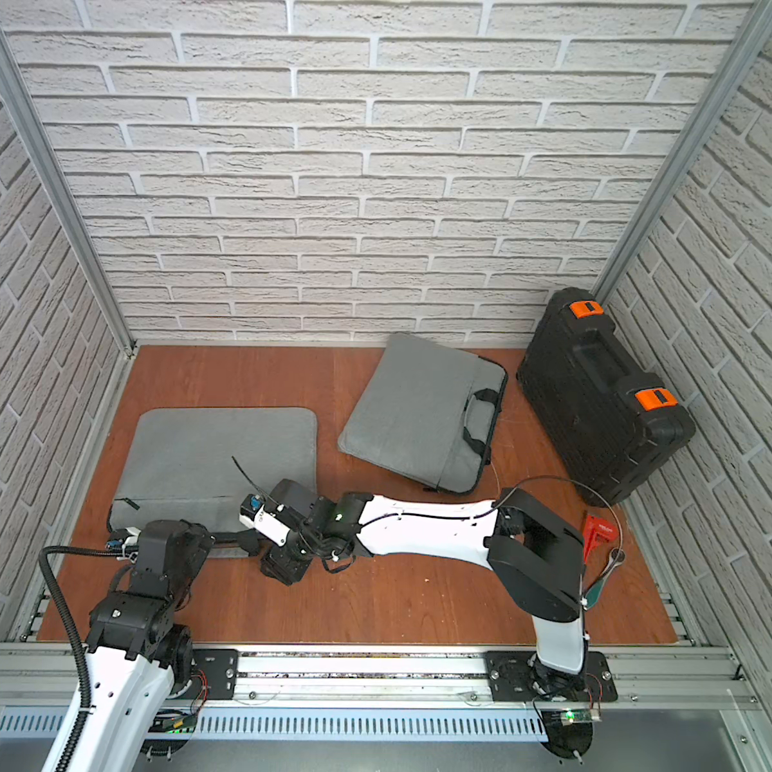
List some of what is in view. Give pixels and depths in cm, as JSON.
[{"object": "aluminium base rail", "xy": [23, 675], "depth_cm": 76.8}, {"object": "black tool case orange latches", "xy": [606, 421], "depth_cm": 84.2}]
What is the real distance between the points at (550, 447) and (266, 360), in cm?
70.7
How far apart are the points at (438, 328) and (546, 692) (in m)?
0.815
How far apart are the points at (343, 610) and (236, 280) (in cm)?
76.2
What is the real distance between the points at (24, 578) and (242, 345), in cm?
69.2
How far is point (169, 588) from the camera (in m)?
0.624
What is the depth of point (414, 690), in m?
0.746
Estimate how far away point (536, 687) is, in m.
0.736
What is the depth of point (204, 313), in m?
1.202
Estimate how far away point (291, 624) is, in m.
0.808
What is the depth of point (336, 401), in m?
1.120
